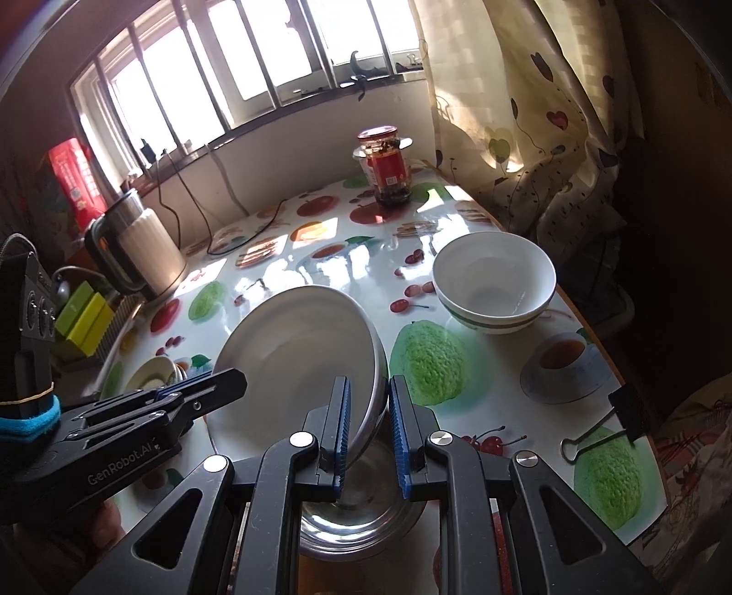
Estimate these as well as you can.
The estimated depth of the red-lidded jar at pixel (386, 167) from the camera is 407 millimeters.
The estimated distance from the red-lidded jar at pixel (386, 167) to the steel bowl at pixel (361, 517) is 451 millimeters.
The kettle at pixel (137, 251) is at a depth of 411 millimeters.
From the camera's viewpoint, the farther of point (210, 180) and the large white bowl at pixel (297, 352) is point (210, 180).
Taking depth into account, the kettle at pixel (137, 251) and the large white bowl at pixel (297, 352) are 498 millimeters apart.
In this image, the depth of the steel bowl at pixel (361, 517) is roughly 166 millimeters.
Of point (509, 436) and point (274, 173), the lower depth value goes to point (509, 436).
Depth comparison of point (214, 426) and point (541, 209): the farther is point (541, 209).
